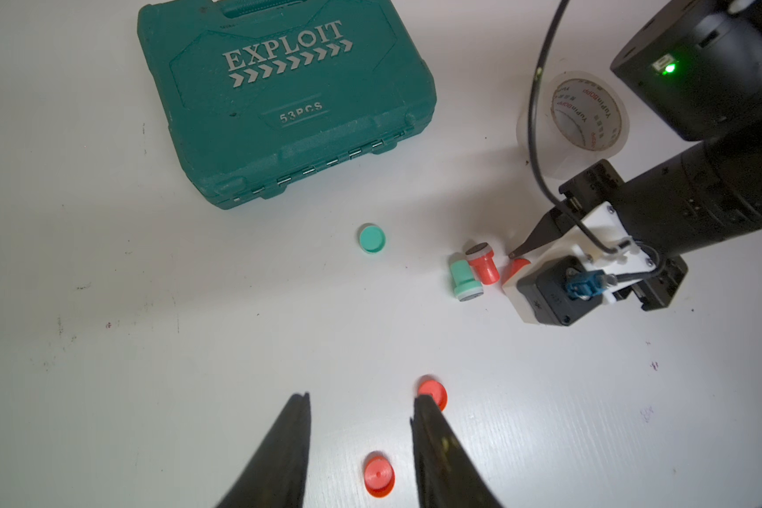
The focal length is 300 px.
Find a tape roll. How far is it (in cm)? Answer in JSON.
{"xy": [582, 116], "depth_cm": 34.5}
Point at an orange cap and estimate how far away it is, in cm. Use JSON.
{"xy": [379, 476], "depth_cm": 25.2}
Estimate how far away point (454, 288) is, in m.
0.298
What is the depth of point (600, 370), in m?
0.294
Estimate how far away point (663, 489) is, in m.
0.275
